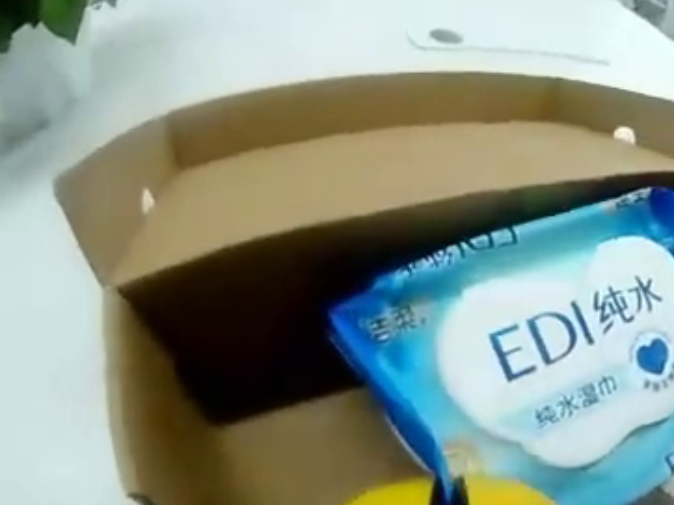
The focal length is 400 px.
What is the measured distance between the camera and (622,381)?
10.1 cm

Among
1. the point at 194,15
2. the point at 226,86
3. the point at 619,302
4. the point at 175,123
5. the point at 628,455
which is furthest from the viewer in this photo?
the point at 194,15

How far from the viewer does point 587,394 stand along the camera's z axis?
0.334 ft

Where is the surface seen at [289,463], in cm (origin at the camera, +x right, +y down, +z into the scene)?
(-2.6, 8.9, 15.5)

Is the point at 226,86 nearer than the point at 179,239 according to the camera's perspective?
No

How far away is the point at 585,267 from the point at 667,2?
5.12 metres

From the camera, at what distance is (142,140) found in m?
0.18

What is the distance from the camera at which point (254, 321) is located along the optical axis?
0.14 metres

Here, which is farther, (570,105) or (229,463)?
(570,105)

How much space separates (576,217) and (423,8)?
1.508ft

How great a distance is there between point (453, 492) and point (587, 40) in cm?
63.7

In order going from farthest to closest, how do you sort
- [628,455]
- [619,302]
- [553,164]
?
[553,164] > [619,302] > [628,455]

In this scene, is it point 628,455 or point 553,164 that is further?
point 553,164

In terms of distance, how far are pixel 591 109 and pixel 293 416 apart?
0.29m

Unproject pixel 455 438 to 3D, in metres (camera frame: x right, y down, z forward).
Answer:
(0.034, 0.056, 0.106)

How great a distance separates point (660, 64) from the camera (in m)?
0.46

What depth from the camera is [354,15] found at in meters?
0.43

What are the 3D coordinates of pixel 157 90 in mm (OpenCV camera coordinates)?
(-192, -164, 348)

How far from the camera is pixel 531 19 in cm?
47.3

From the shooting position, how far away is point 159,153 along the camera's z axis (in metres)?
0.20

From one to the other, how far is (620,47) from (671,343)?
0.62 m

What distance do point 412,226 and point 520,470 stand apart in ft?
0.29

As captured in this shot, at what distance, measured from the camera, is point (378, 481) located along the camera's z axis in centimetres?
14.8
